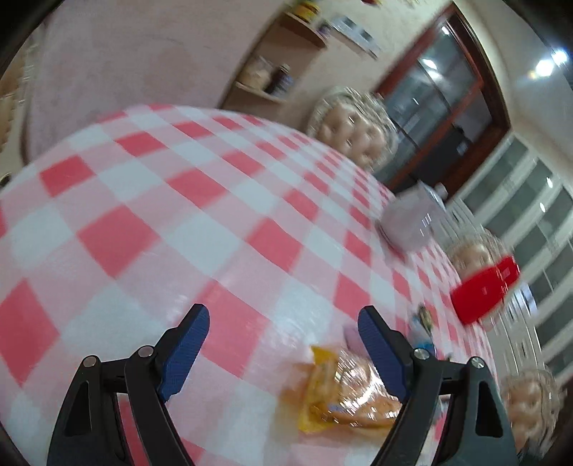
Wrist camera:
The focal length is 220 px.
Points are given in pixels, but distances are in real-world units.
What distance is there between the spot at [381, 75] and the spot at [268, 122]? approximately 95.2 centimeters
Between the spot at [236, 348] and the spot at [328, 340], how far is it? approximately 8.7 centimeters
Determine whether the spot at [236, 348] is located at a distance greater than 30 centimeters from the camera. no
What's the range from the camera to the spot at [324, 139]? approximately 104.6 centimeters
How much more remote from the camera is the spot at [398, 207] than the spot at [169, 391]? approximately 31.4 centimeters
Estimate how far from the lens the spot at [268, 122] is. approximately 52.6 centimeters
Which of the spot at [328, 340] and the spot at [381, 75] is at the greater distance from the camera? the spot at [381, 75]
